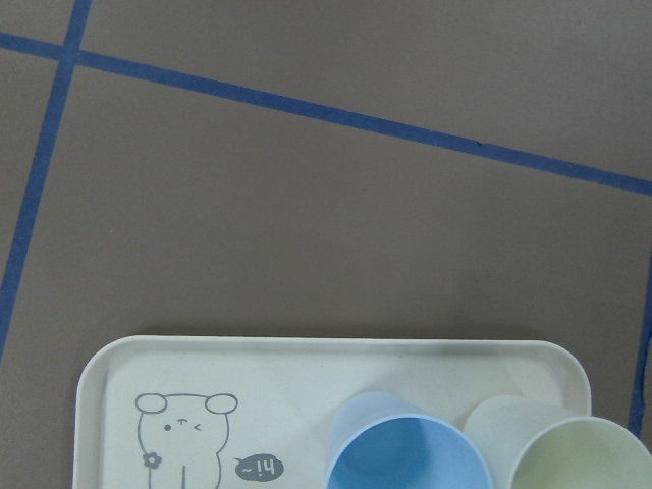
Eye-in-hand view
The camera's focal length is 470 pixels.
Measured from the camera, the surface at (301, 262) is 0.297 m away.
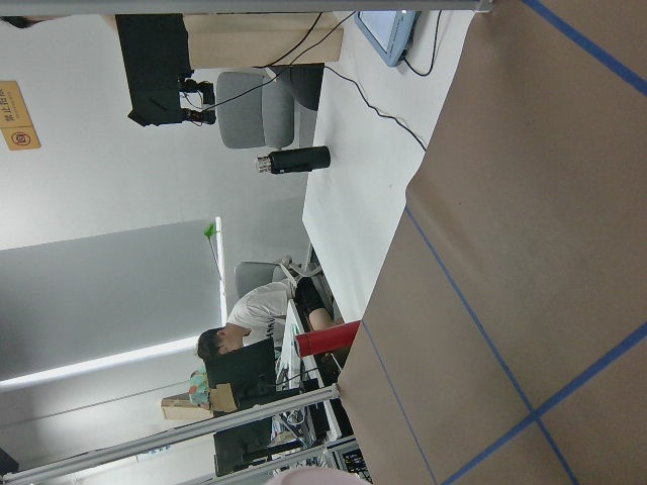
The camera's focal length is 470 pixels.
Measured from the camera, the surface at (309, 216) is 1.760 m away.
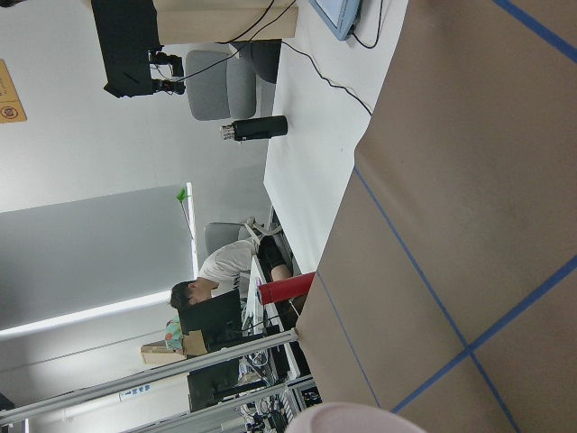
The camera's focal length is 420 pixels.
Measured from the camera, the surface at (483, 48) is 0.495 m away.
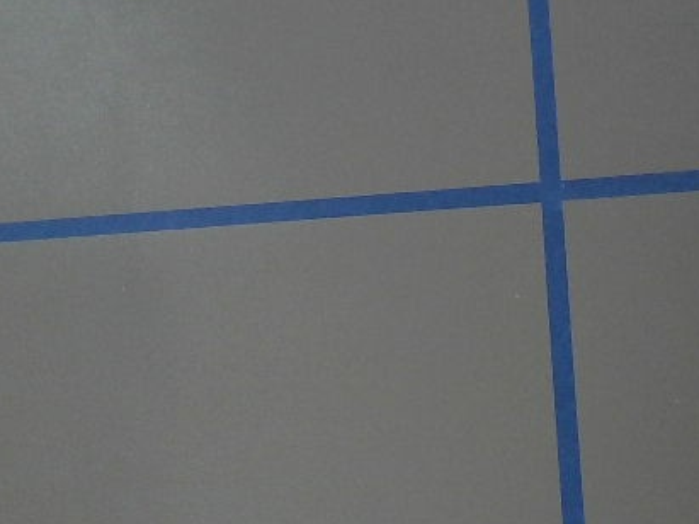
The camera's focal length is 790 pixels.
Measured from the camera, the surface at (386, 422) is 0.370 m away.
